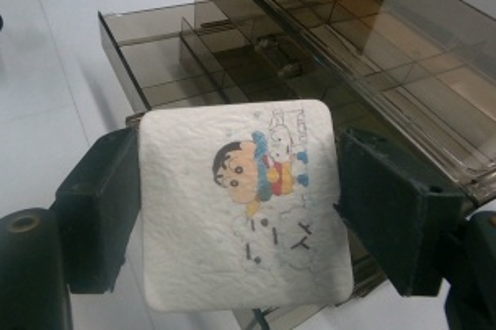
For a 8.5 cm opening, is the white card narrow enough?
Yes.

